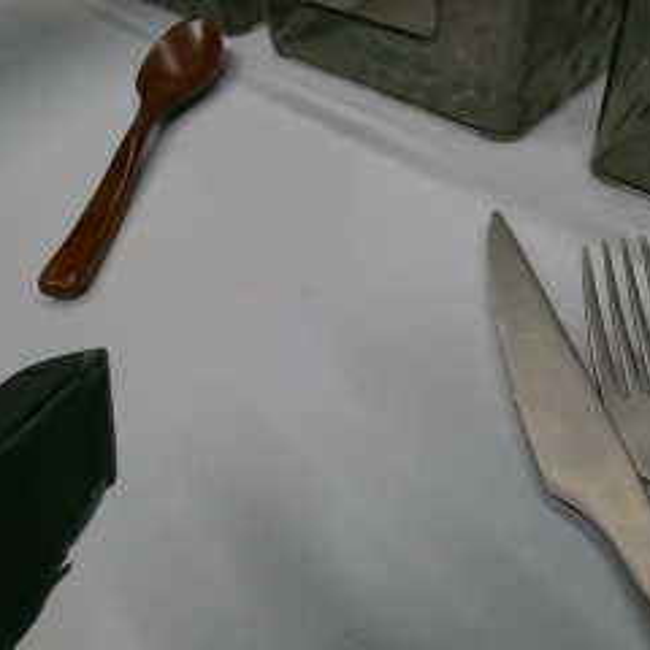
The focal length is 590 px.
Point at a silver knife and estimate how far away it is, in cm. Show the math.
Pixel: (589, 475)
Endpoints: (540, 468), (612, 430)
Size in pixels = √((612 − 540)² + (468 − 430)²) = 81 px
Physical size ≈ 2.0 cm
Depth = focal length × physical size ÷ size in pixels = 590 × 2.0 ÷ 81 = 14.6 cm
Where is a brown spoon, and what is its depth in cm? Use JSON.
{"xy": [180, 71], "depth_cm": 27.2}
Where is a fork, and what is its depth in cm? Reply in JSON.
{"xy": [643, 369], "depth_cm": 15.3}
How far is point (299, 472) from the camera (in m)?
0.148
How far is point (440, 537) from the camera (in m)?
0.132
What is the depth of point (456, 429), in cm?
14.9
